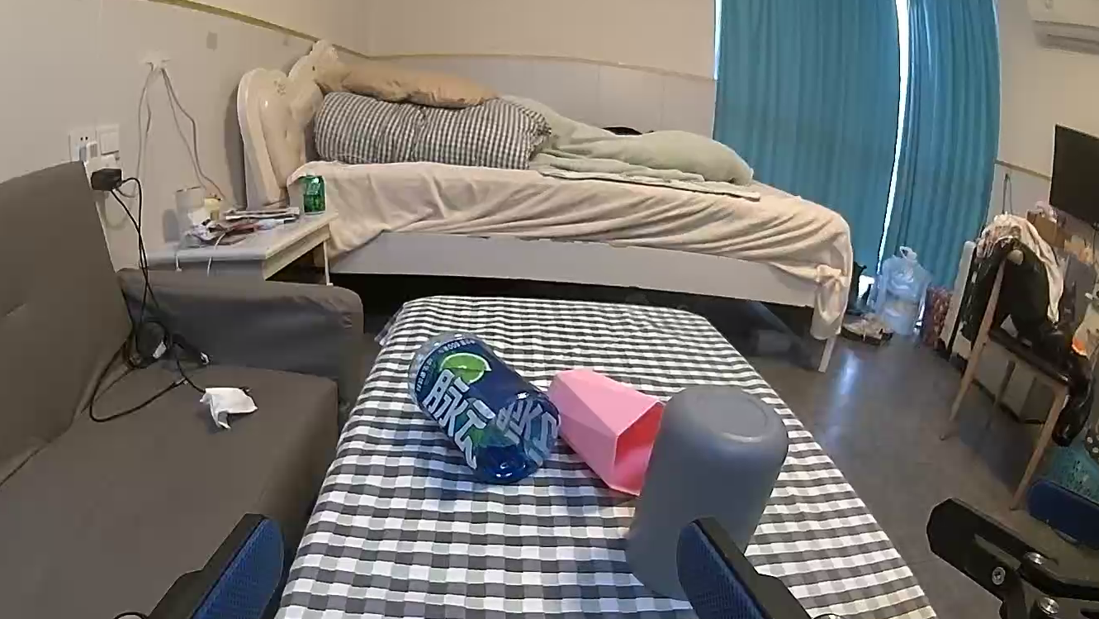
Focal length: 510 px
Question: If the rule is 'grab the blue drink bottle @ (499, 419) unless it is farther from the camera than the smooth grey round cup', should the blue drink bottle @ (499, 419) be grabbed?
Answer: No

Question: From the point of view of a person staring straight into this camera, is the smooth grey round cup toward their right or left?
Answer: Left

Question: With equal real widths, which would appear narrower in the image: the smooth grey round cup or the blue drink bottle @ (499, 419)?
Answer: The blue drink bottle

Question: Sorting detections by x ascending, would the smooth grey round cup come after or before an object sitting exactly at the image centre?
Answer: After

